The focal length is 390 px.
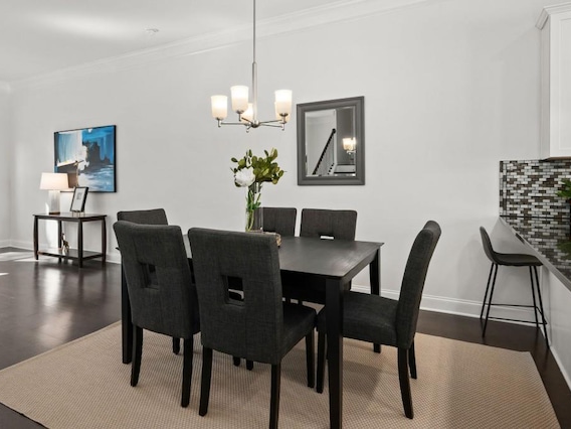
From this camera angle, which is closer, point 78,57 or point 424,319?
point 424,319

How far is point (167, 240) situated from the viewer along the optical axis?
1.90 m

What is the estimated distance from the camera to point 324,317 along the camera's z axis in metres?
2.06

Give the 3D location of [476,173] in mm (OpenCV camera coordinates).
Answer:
(1620, -347, 3346)

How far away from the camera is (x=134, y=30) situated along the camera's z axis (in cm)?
442

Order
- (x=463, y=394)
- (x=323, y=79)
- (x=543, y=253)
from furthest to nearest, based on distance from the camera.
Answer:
1. (x=323, y=79)
2. (x=463, y=394)
3. (x=543, y=253)

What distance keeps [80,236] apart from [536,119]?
209 inches

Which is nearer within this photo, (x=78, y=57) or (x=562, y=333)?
(x=562, y=333)

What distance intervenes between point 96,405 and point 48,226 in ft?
17.3

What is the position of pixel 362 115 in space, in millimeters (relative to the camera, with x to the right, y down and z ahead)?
(737, -952, 3755)

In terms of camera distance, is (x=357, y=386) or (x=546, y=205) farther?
(x=546, y=205)

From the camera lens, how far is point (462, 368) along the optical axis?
8.02 feet

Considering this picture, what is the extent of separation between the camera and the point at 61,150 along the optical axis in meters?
6.00

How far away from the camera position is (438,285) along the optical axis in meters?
3.55

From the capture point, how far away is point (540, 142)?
10.2 feet

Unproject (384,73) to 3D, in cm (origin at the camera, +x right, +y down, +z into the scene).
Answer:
(92, -132, 366)

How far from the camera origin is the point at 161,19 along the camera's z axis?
4129 mm

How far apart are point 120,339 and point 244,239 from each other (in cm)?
180

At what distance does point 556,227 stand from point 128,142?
4913 mm

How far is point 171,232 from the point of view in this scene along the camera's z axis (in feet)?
6.15

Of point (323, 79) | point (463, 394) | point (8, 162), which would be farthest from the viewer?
point (8, 162)

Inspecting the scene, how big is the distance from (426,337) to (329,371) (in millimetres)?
1463

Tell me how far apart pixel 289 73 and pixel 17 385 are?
350 centimetres
